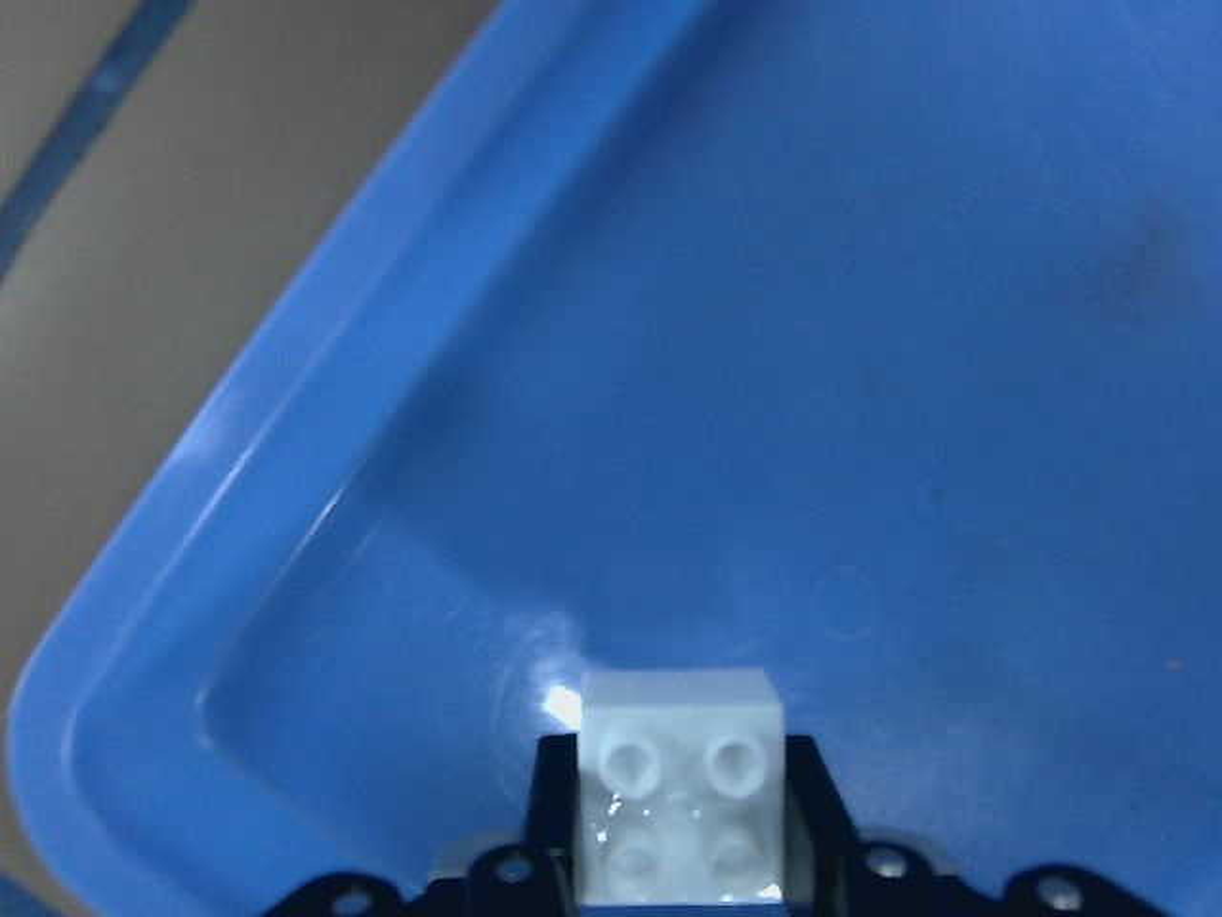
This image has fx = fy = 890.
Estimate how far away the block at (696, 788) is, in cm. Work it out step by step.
True span ~ 3.1 cm
Endpoints: (579, 788), (783, 788)
Span in the image = 783 - 579 = 204 px
Depth = focal length * true span / span in the image = 890 * 3.1 / 204 = 13.5 cm
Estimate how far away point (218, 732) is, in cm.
20.2
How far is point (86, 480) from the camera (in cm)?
20.8
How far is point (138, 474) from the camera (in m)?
0.208
